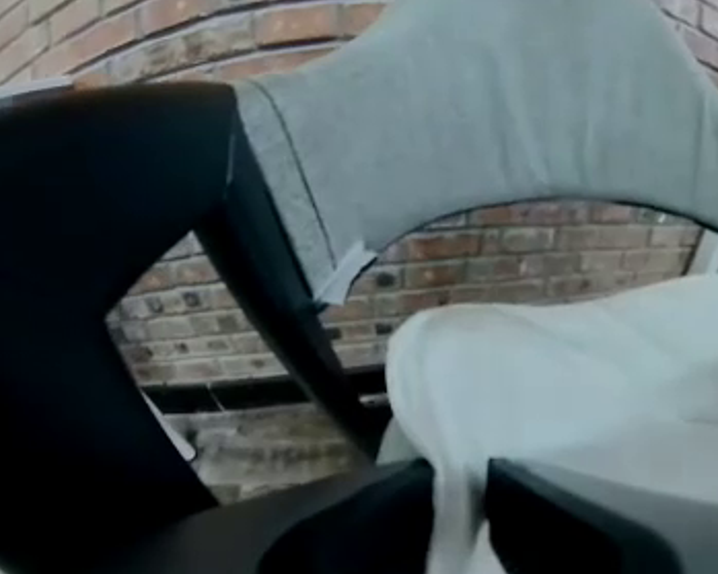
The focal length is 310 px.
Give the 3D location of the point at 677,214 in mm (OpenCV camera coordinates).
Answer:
(354, -96, 230)

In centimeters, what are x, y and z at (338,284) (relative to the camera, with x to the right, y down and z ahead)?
(-1.1, -0.1, 17.3)

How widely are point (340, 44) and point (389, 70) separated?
0.909ft

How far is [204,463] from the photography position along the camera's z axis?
66.3cm

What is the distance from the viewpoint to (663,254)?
49.8cm

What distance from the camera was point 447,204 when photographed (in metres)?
0.249

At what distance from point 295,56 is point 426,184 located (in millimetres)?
321

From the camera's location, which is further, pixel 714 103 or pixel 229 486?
pixel 229 486

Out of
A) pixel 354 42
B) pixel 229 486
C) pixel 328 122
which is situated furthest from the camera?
pixel 229 486

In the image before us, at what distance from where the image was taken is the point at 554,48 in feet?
0.697

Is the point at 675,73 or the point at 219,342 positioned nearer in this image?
the point at 675,73

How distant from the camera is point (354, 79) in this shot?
16.2 cm

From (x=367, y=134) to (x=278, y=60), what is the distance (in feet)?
1.091

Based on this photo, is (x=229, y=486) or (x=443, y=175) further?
(x=229, y=486)

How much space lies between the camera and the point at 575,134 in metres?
0.243

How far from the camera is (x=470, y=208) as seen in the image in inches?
10.48

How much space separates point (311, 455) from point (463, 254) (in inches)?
20.57

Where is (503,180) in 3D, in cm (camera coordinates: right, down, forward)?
(12.9, -10.4, 26.2)

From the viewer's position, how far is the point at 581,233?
49.9 centimetres

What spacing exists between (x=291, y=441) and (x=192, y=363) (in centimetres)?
28.6

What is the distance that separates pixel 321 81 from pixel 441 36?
130mm

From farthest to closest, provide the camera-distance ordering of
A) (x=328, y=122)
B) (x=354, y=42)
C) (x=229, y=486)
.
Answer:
(x=229, y=486) > (x=354, y=42) > (x=328, y=122)

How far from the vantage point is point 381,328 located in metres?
0.643
